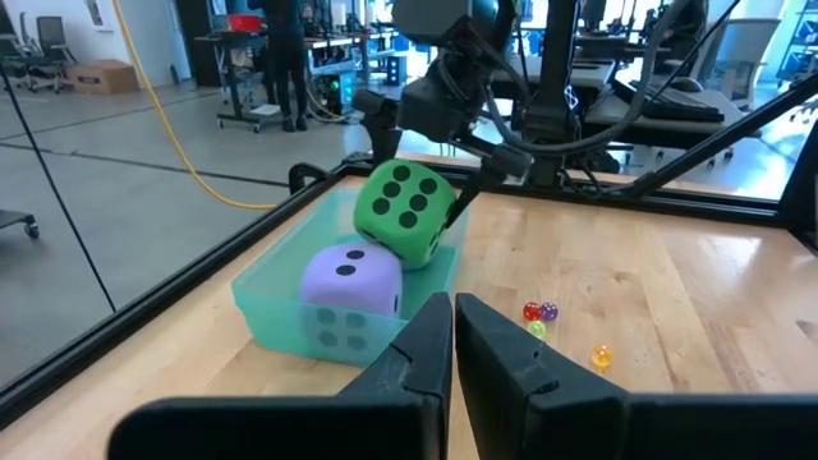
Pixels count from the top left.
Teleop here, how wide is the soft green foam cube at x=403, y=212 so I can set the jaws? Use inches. 3.5 in
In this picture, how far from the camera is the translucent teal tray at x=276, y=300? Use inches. 13.2 in
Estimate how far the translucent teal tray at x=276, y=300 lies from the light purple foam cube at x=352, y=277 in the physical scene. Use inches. 2.5 in
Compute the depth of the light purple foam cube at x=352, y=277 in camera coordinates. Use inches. 14.0 in
